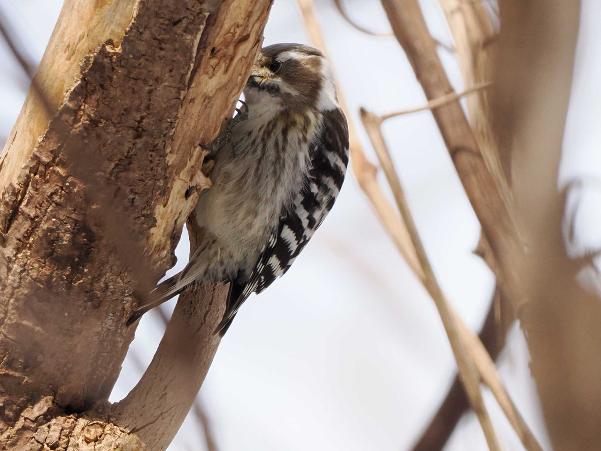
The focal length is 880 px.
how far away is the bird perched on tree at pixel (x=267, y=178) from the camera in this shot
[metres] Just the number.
0.278
